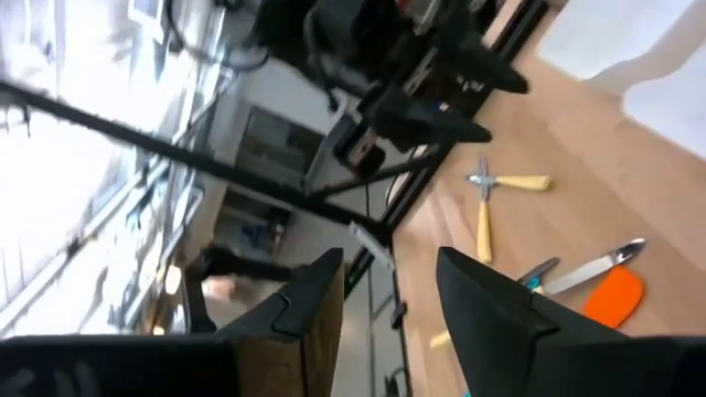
<question>To grab the orange spatula, do I steer left or right?</question>
<answer>Right.</answer>
<question>What is the projected distance from the fingertips to the orange spatula along the approach direction in centimeters? Round it.</question>
<answer>19 cm.</answer>
<question>What's the image-vertical offset of the orange spatula from the gripper's line in the wrist camera in centimeters? Round it.</question>
<answer>15 cm down.</answer>
